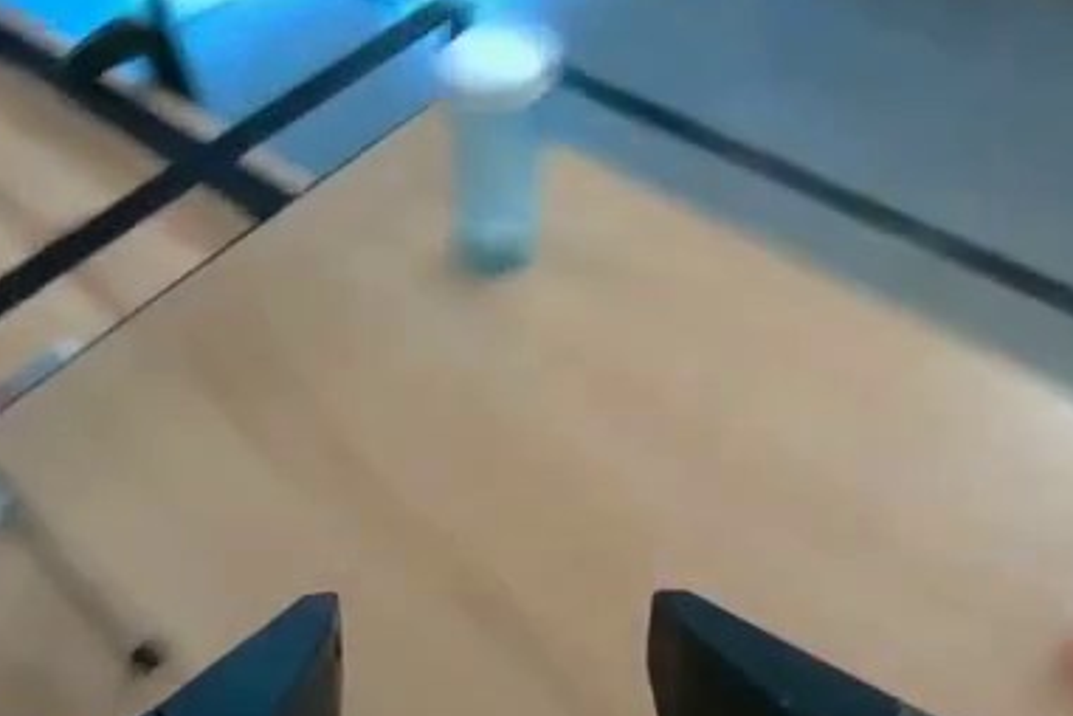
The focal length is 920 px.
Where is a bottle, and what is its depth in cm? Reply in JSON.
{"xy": [502, 60], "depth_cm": 21.8}
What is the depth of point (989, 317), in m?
1.563
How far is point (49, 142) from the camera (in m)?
0.559
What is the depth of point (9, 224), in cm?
51.8
